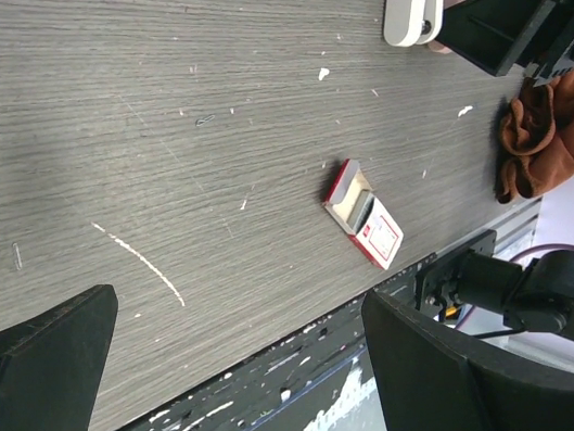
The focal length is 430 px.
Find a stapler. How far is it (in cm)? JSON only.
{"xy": [413, 5], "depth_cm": 29.5}
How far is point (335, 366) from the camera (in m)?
0.395
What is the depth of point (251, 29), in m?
0.239
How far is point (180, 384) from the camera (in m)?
0.274
